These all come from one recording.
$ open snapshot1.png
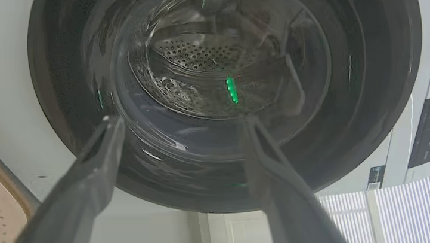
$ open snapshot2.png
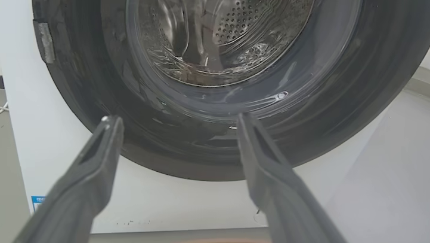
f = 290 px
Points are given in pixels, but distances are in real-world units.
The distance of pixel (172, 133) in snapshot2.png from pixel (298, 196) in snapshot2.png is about 381 mm.
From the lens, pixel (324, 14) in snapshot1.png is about 348 mm away.
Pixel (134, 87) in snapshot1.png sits 441 mm from the camera.
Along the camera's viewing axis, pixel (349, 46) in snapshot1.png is 368 mm out.
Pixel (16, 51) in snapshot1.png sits 384 mm from the camera.
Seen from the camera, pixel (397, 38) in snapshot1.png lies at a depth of 351 mm.
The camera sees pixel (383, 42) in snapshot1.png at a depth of 357 mm.
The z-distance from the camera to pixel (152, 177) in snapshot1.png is 501 mm.
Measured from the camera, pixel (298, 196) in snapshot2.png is 71 mm away.
